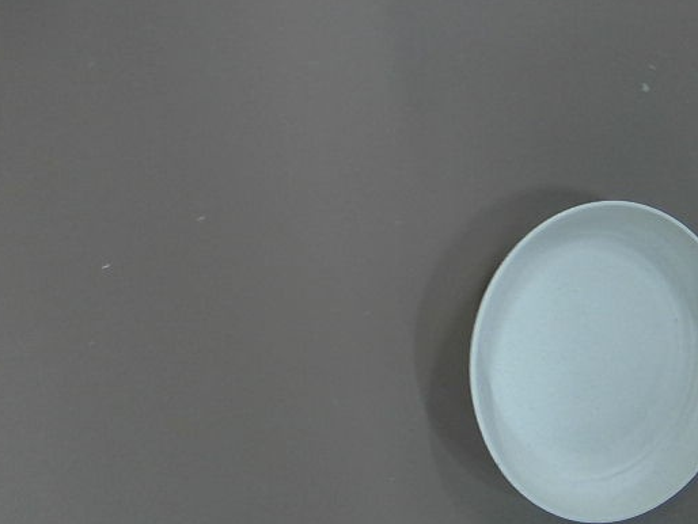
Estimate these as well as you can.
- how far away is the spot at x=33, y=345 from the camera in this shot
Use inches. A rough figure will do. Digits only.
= 12
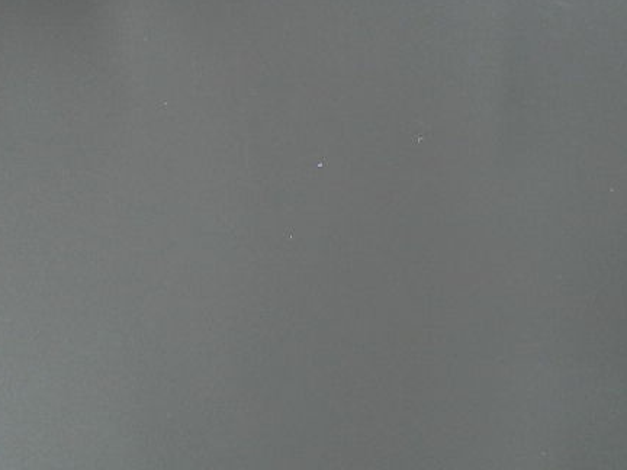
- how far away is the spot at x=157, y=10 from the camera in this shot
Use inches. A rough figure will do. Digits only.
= 13
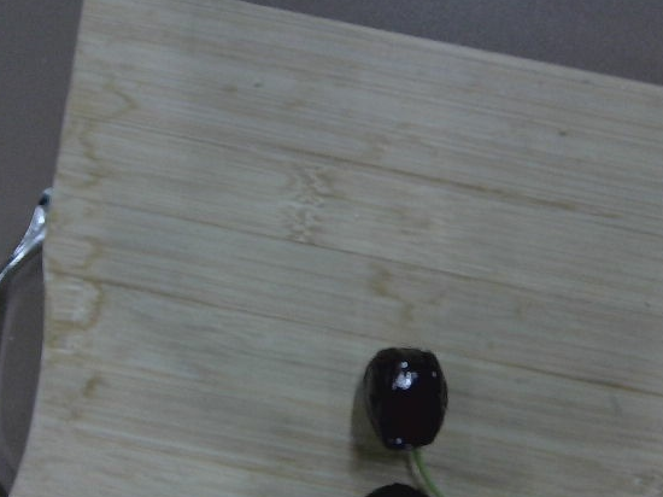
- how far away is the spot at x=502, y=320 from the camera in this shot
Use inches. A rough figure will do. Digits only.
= 6
